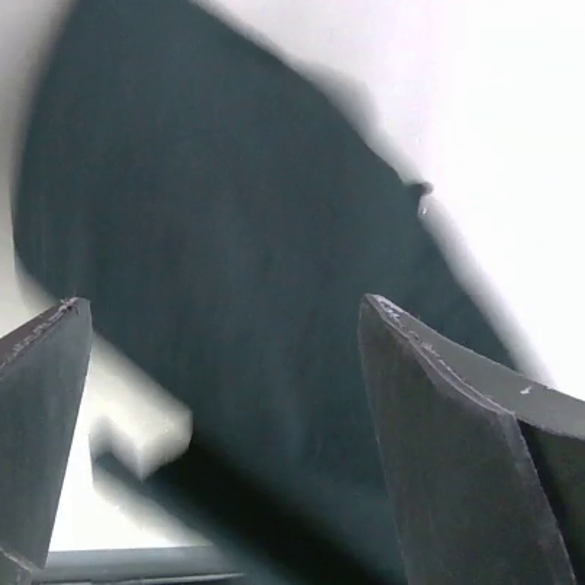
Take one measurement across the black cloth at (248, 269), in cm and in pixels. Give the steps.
Physical span: about 22.5 cm
Edges: (159, 381), (357, 134)
Span in pixels = sqrt((357 - 159)^2 + (381 - 134)^2) = 317 px
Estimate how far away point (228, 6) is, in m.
0.371
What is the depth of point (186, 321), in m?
0.367
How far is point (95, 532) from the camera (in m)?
0.394
